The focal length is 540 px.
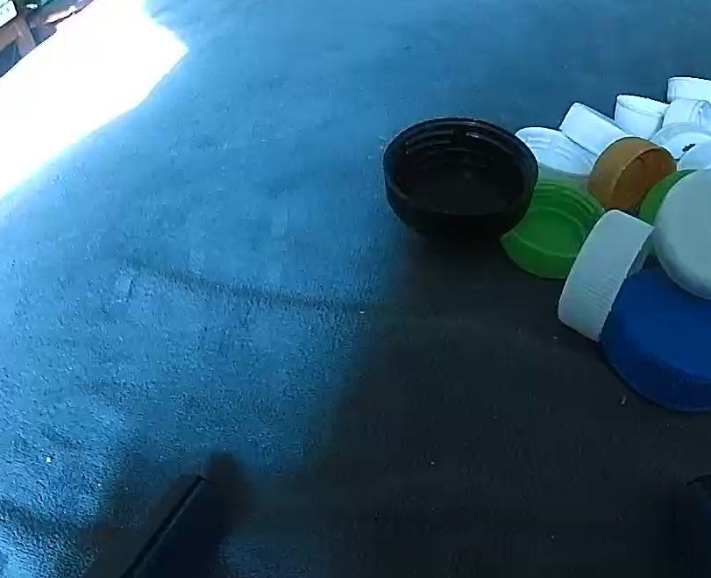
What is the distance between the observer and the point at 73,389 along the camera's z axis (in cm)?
13.0

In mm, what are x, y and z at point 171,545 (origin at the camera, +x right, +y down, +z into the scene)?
(-34, 44, 84)

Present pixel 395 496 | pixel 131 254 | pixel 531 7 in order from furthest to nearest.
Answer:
1. pixel 531 7
2. pixel 131 254
3. pixel 395 496

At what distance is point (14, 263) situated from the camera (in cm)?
17.1

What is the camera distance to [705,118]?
0.159 metres

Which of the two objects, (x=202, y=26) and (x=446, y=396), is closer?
(x=446, y=396)

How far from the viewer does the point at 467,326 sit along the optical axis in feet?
0.420

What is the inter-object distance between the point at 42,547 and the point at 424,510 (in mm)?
89

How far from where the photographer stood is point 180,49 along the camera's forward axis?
0.279m

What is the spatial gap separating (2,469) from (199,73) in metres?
0.206

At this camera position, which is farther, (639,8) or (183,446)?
(639,8)

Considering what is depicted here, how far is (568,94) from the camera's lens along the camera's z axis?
0.209 m

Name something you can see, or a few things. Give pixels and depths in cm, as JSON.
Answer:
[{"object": "grey-blue bedspread", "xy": [181, 307], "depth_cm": 14.5}]

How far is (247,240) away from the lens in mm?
160

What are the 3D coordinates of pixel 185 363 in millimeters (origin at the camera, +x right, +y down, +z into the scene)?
(-44, 18, 131)

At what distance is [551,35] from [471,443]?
238 mm

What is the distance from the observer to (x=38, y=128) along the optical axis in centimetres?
24.5

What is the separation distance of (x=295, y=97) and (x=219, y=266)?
10.0cm
